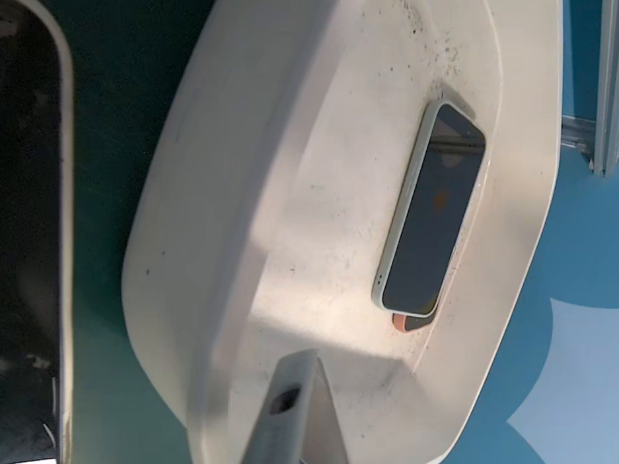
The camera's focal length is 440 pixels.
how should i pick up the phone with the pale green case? grip it gently by the edges
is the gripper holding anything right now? no, nothing visible
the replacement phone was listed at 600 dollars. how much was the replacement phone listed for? it was listed at 600 dollars.
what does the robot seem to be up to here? probably sorting or picking up phones
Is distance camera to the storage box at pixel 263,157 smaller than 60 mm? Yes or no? No.
